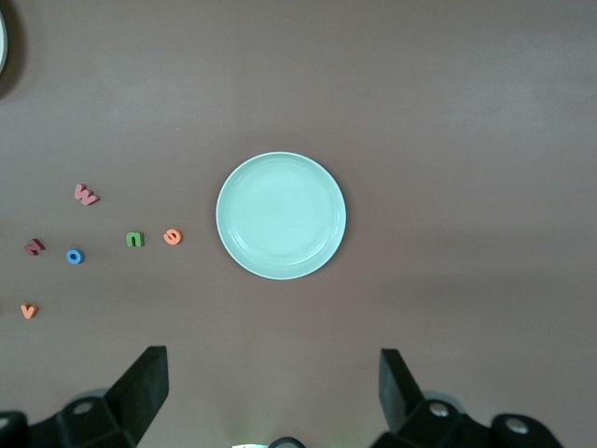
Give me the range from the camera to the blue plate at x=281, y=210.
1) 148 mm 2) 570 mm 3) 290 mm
2
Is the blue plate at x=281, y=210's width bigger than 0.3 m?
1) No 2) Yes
1
